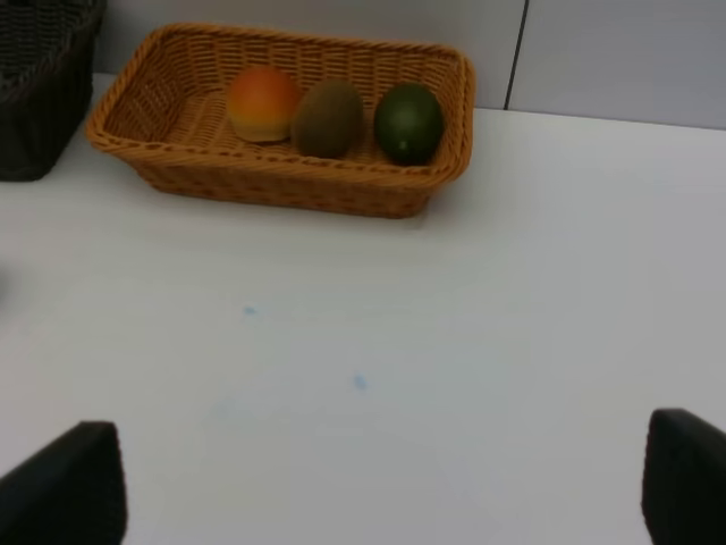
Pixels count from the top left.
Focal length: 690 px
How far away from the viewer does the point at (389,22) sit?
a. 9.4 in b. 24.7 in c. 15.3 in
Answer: b.
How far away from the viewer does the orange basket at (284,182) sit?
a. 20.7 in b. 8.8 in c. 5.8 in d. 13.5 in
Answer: a.
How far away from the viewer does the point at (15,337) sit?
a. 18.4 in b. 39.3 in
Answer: a.
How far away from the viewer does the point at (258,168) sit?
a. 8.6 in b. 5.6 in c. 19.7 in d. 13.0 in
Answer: c.
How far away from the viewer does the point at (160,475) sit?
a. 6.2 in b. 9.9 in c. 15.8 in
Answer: c.
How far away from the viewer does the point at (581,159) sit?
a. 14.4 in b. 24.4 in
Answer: b.
